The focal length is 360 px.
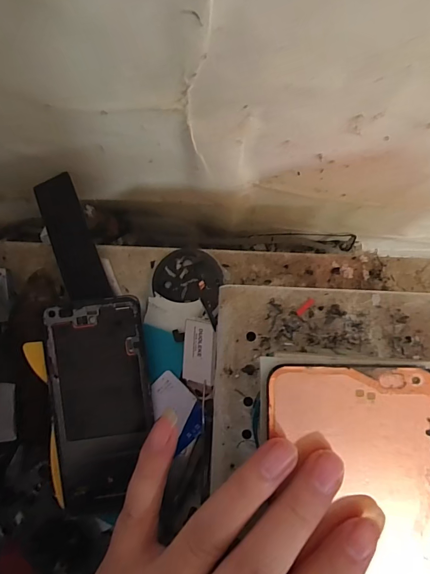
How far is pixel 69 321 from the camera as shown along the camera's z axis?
0.270 metres

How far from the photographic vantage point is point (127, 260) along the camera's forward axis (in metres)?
0.308

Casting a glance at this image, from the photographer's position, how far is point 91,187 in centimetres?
35.5

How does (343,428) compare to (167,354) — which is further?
(167,354)

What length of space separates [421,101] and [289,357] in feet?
0.476

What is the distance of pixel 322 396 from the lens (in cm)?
16.2

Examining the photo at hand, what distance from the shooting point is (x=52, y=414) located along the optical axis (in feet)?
0.907

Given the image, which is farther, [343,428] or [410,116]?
[410,116]

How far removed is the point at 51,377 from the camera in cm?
27.3

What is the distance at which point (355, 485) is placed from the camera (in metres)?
0.159

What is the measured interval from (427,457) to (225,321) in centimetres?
12.0

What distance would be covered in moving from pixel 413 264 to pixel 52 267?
295 mm

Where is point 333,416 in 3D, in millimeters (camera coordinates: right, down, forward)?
(53, 58, 161)

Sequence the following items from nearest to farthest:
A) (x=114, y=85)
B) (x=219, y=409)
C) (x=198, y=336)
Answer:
(x=114, y=85) → (x=219, y=409) → (x=198, y=336)

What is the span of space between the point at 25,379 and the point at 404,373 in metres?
0.265

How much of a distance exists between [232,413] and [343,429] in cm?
7.6

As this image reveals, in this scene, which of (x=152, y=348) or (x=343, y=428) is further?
(x=152, y=348)

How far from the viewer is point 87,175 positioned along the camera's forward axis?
32.6 cm

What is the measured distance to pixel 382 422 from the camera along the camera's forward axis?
0.519 feet

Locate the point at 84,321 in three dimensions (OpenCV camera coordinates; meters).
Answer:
(-0.099, 0.026, 0.272)

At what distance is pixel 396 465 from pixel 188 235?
0.333 m

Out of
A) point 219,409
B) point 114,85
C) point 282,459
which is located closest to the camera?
point 282,459

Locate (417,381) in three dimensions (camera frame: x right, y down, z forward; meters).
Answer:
(0.088, 0.041, 0.157)
